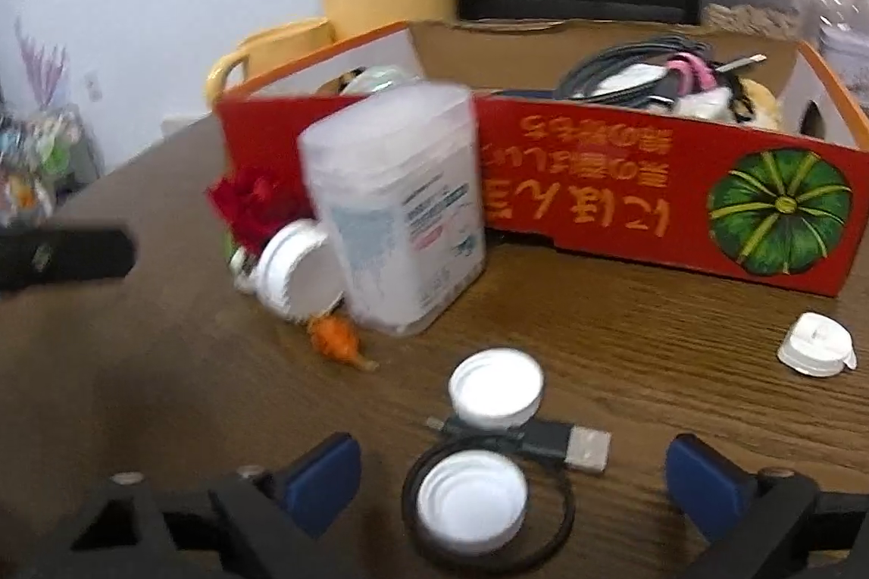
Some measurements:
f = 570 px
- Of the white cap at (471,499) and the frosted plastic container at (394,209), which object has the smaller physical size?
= white cap
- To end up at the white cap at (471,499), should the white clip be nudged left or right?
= left
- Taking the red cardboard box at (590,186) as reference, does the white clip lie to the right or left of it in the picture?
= right
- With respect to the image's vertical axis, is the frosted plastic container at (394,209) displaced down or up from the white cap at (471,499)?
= up
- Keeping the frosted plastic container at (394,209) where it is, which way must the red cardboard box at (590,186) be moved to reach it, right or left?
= left
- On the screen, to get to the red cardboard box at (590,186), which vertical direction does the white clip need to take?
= up
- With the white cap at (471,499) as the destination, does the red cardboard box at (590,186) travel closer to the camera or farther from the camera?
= closer
